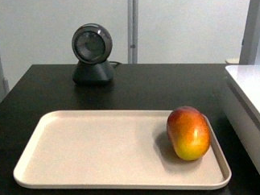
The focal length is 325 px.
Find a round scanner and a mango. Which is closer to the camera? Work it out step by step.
Round scanner: at (93, 53), depth ≈ 73.3 cm
Mango: at (187, 134), depth ≈ 46.3 cm
Comparison: 46.3 < 73.3
Closer: mango
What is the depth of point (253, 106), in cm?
45.1
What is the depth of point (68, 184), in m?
0.433
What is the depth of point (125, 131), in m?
0.565
